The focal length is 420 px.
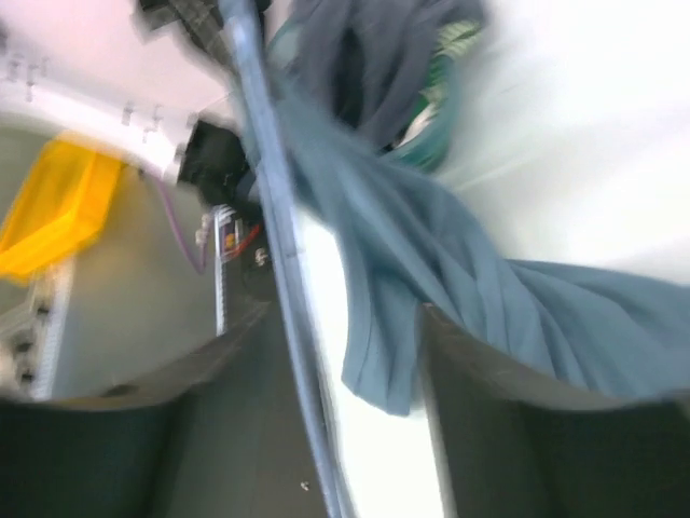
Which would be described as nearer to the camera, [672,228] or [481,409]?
[481,409]

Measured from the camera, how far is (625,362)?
0.301 m

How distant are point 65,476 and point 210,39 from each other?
0.227 meters

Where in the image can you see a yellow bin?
(55, 216)

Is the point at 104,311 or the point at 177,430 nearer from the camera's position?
the point at 177,430

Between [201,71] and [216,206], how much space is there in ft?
1.117

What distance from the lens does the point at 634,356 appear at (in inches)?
11.90

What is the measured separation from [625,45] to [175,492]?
1.877 ft

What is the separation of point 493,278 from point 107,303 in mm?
612

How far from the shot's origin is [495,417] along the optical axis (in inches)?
2.76

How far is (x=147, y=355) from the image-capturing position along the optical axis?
0.579 m

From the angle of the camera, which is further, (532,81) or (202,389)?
(532,81)

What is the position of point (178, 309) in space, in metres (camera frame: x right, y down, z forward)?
(-0.241, 0.066, 0.591)

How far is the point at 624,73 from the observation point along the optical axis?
1.435ft

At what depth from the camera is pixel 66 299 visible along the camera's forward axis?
741mm

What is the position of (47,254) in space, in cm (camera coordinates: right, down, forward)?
(-55.6, -1.4, 76.8)

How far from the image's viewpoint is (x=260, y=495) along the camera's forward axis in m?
0.413

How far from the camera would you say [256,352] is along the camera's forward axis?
115 mm
